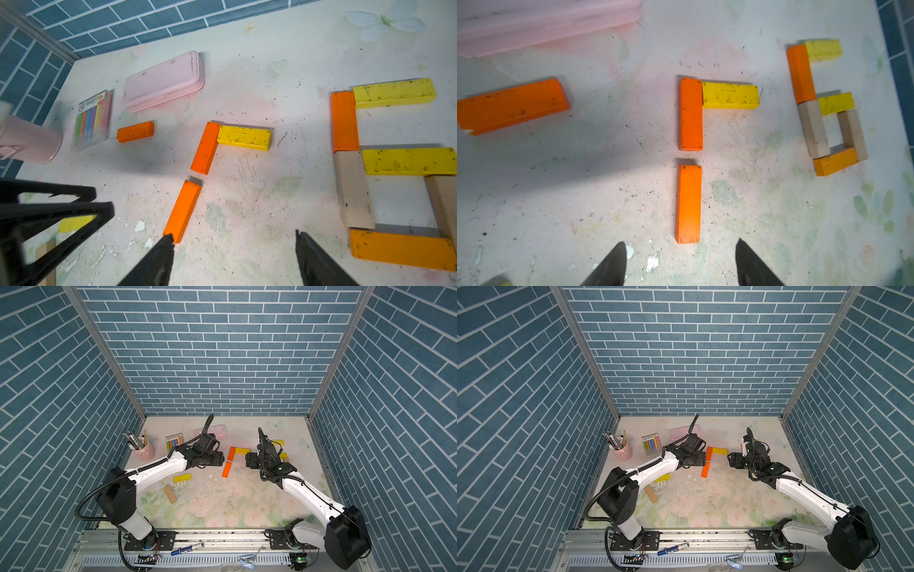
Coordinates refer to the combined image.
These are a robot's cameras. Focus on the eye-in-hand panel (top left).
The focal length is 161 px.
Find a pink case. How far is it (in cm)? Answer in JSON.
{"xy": [163, 82], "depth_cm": 35.5}
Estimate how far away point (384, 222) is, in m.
0.193
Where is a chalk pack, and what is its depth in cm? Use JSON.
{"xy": [91, 119], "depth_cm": 41.3}
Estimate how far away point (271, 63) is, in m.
0.325
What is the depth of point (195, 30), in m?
0.458
